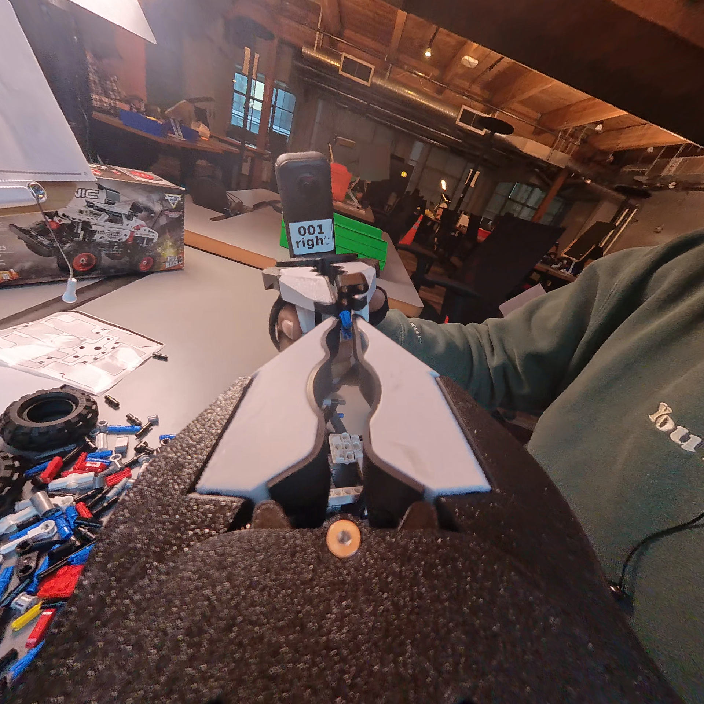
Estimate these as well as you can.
> How far does pixel (x=616, y=596) lie from the point of view of this shot? Use inches. Leave out the unit.
8.5
> For this image, determine the depth of pixel (x=540, y=354). Use inches. Leave out the unit.
14.6
> Can you tell how far pixel (x=263, y=223) is from the camera? Use inches. Leave out the unit.
36.4
